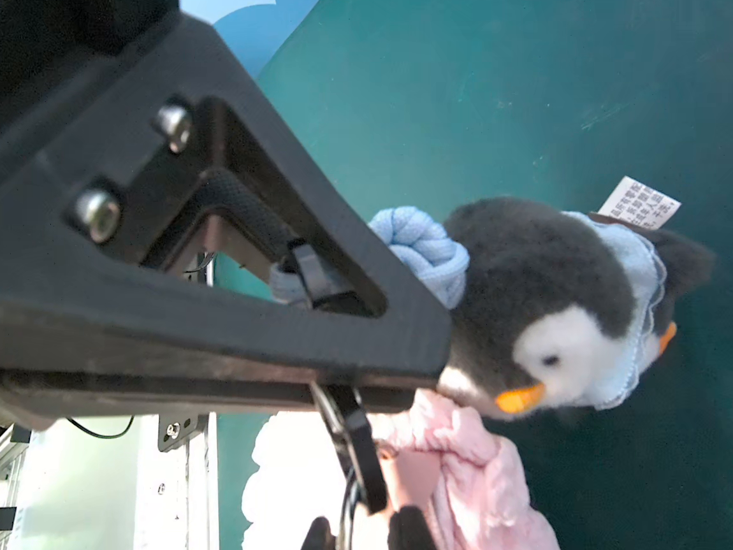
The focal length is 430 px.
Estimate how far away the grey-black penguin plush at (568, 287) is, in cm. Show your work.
Actual size ~ 4.8 cm
Endpoints: (543, 407), (584, 215)
Size in pixels = sqrt((584 - 543)**2 + (407 - 215)**2) = 196 px
Distance = focal length * actual size / size in pixels = 430 * 4.8 / 196 = 10.5 cm
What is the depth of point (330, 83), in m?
0.397
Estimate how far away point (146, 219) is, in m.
0.071
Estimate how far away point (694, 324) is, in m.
0.170
